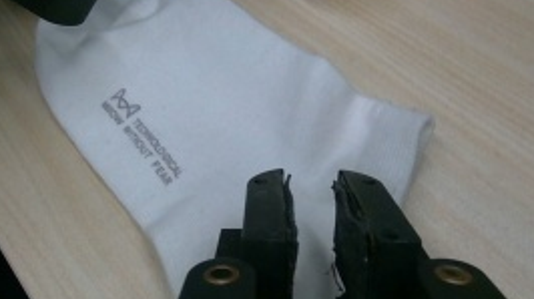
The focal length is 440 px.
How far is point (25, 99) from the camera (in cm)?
16.5
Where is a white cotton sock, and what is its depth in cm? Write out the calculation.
Position in the image: (193, 103)
Edge pixels: (149, 236), (340, 74)
Apparent size = sqrt((340 - 149)^2 + (236 - 74)^2) = 250 px
Real size: about 8.4 cm
Distance = focal length * real size / apparent size = 440 * 8.4 / 250 = 14.8 cm
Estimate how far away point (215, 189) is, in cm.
13.8
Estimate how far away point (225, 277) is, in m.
0.07
